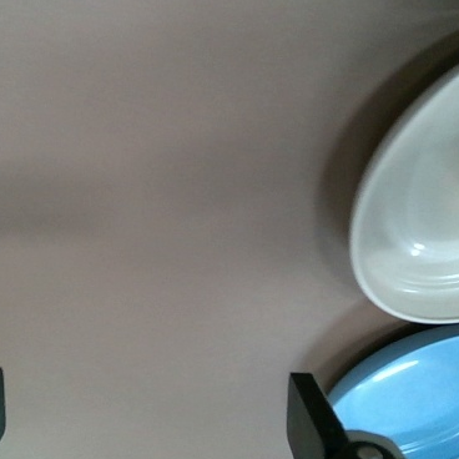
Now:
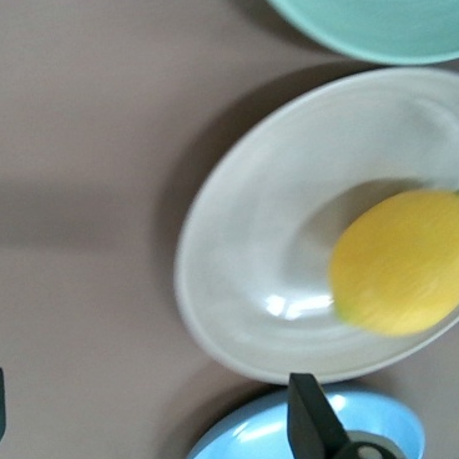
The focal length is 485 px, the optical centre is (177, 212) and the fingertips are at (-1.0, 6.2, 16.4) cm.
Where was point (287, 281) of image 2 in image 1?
[439, 227]
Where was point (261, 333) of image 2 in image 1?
[410, 278]
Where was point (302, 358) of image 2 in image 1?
[445, 299]
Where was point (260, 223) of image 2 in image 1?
[419, 174]
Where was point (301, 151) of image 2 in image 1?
out of view
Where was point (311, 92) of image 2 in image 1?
out of view
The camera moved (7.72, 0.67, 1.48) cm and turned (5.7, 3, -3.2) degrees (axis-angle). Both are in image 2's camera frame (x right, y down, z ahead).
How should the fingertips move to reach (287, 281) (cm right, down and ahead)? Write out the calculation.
In image 1: (439, 227)
Lens distortion: small
Without the rotation = (439, 227) rotated by (-5.7, -3, 3.2) degrees = (407, 288)
Shift in x = 407 - 287 = 120 px
Pixels from centre = 407 - 177 = 230 px
Depth = (focal length × move right - pixels from centre × move ahead) / shift = (485 × 7.72 - 230 × 1.48) / 120 = (3744.2 - 340.4) / 120 = 3403.8 / 120 = 28.4 cm
Right of the camera = (x - centre x) × depth / focal length = (287 - 177) × 28.4 / 485 = 6.4 cm
Down from the camera = (y - centre y) × depth / focal length = (281 - 212) × 28.4 / 485 = 4.0 cm
Offset = (right, down, depth) - fingertips = (6.4, 4.0, 28.4) - (-1.0, 6.2, 16.4) = (7.4, -2.2, 12.0) cm
Would closing now pinch that exact spot? no
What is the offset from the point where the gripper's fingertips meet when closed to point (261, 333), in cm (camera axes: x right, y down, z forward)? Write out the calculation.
In image 1: (410, 278)
Lens distortion: small
Without the rotation = (410, 278) rotated by (-5.7, -3, 3.2) degrees = (378, 338)
Shift in x = 378 - 261 = 117 px
Pixels from centre = 378 - 177 = 201 px
Depth = (focal length × move right - pixels from centre × move ahead) / shift = (485 × 7.72 - 201 × 1.48) / 117 = (3744.2 - 297.48) / 117 = 3446.72 / 117 = 29.5 cm
Right of the camera = (x - centre x) × depth / focal length = (261 - 177) × 29.5 / 485 = 5.1 cm
Down from the camera = (y - centre y) × depth / focal length = (333 - 212) × 29.5 / 485 = 7.4 cm
Offset = (right, down, depth) - fingertips = (5.1, 7.4, 29.5) - (-1.0, 6.2, 16.4) = (6.1, 1.2, 13.1) cm
Would closing now pinch that exact spot? no
